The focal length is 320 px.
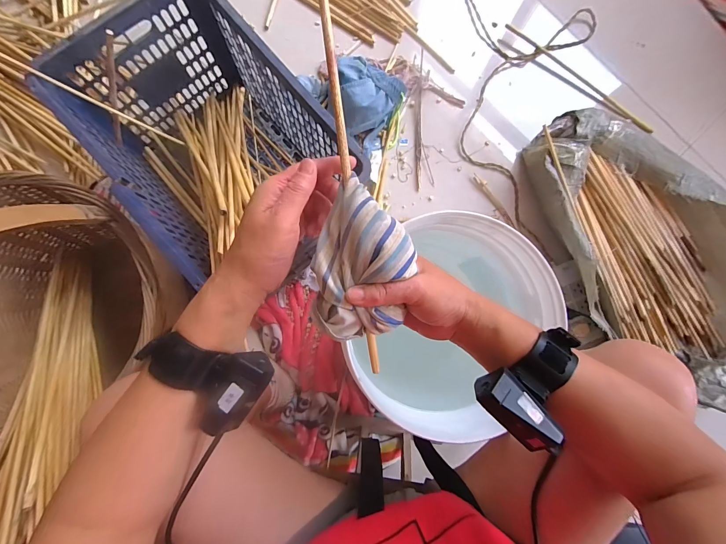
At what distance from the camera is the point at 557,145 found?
0.737 meters

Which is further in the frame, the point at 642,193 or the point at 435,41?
the point at 435,41

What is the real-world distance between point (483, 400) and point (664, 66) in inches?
45.72

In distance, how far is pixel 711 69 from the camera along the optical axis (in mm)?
816

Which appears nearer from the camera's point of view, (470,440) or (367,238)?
(367,238)

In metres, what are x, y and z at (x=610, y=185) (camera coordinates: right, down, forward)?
(0.592, -0.208, 0.764)

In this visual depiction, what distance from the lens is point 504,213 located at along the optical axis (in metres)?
0.814

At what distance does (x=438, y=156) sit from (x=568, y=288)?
18.09 inches

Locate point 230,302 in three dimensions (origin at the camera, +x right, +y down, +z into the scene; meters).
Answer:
(-0.108, 0.025, 0.260)

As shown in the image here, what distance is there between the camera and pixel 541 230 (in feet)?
2.607

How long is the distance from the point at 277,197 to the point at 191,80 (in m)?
0.669

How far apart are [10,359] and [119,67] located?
2.006 ft

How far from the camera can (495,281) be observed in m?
0.575

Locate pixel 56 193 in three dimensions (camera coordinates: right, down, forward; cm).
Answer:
(-56.6, -14.6, 59.1)

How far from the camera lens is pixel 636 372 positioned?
0.320 meters

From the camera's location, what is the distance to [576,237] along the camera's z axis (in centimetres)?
70.1

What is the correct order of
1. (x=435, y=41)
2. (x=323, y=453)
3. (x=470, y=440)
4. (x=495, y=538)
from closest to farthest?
(x=495, y=538) < (x=470, y=440) < (x=323, y=453) < (x=435, y=41)

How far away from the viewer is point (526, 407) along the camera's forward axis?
252 millimetres

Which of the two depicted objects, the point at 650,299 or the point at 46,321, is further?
the point at 650,299

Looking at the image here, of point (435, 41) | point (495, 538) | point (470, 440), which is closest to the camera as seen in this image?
point (495, 538)

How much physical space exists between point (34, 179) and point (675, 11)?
1505 mm

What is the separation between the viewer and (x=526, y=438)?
0.259 metres

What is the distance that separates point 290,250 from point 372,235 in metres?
0.070
